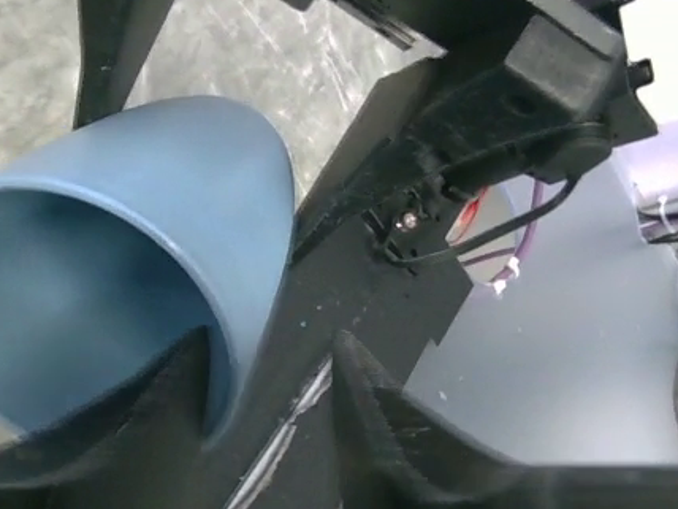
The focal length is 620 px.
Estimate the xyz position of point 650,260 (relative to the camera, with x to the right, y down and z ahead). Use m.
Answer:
(0.332, 0.007, 0.686)

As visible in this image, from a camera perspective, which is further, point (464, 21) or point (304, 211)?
point (304, 211)

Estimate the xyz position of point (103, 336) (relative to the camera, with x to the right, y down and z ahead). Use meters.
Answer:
(-0.067, 0.023, 0.171)

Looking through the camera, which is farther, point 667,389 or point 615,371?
point 667,389

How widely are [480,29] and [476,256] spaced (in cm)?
33.3

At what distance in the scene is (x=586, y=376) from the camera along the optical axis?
532mm

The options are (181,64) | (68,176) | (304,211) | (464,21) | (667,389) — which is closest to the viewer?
(68,176)

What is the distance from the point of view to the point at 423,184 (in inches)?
16.63

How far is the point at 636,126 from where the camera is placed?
352 millimetres

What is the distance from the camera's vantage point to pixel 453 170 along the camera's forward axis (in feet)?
1.406

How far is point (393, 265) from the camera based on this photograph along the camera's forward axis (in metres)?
0.395

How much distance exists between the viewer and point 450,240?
0.446m

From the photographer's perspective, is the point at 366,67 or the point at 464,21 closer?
the point at 464,21

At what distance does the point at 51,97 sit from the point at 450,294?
0.908ft

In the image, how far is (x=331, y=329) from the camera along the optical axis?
1.147ft

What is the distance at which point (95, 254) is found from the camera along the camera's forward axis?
0.577 ft

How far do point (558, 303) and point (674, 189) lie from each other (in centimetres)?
26.6

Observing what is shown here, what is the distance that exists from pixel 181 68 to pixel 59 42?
6.4 cm

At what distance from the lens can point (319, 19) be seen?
0.410 m

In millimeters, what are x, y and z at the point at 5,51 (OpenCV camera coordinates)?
(-145, -89, 261)

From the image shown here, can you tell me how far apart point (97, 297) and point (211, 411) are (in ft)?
0.198

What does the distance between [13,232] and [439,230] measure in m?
0.315

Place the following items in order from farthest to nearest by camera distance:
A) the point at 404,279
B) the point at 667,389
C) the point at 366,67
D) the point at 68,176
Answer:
the point at 667,389 > the point at 366,67 > the point at 404,279 > the point at 68,176
